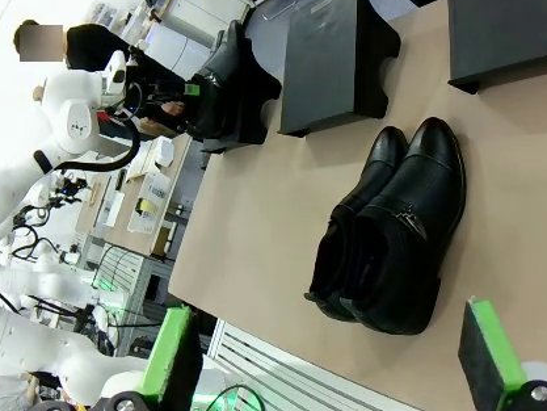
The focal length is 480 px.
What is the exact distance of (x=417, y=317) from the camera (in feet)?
1.642

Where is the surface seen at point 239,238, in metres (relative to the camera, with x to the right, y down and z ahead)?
(-0.071, 0.068, 0.988)

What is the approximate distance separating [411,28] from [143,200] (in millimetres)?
1683

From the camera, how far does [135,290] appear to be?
209.5cm

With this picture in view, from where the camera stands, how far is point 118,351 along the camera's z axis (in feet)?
6.796

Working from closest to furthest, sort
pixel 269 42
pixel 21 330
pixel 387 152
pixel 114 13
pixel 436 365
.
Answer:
pixel 436 365 → pixel 387 152 → pixel 21 330 → pixel 269 42 → pixel 114 13

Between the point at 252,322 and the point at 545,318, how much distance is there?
538 millimetres

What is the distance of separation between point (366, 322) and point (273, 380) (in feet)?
1.707

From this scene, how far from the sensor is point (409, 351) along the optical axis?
20.25 inches

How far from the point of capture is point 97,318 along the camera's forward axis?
2.165 metres

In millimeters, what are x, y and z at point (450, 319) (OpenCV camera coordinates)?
(191, 126, 483)

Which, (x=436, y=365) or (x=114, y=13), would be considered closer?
(x=436, y=365)

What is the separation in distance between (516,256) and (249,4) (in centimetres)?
391.6

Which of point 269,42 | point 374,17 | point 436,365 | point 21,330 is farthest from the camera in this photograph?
point 269,42

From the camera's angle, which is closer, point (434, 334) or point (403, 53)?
point (434, 334)

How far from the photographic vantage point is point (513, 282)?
0.432 metres

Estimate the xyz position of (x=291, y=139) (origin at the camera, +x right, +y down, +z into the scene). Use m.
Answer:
(0.036, -0.130, 0.939)

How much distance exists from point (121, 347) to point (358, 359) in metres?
1.766

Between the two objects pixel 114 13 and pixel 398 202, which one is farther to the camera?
pixel 114 13

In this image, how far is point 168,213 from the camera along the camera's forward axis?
209.8 cm

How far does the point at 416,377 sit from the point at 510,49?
377mm

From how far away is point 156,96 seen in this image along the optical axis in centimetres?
99.9

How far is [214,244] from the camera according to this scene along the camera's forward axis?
42.84 inches
